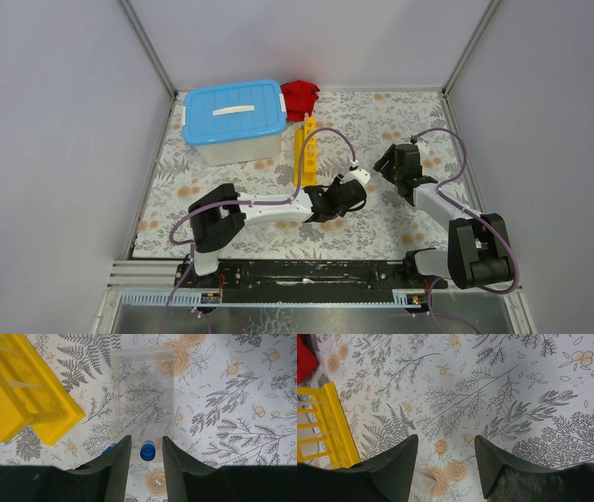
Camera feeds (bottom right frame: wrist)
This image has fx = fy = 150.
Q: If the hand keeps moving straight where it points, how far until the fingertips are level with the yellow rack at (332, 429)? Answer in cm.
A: 9.9
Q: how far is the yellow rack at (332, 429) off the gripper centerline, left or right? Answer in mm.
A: left by 233
